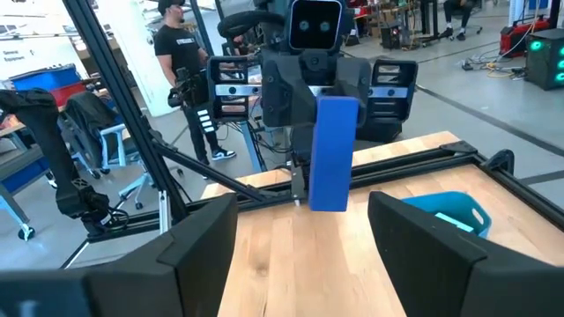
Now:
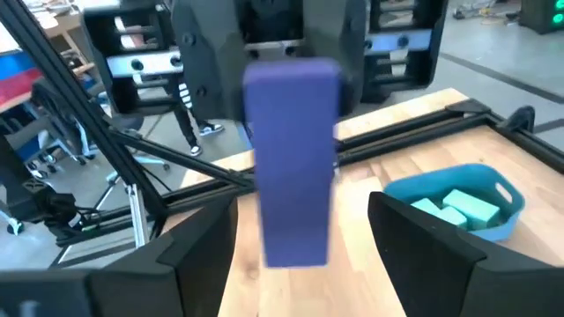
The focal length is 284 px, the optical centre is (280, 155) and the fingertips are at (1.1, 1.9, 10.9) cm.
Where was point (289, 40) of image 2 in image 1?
[324, 85]
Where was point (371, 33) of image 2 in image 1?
[372, 85]
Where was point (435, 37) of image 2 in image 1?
[410, 92]
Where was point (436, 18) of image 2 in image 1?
[410, 81]
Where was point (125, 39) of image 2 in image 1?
[223, 74]
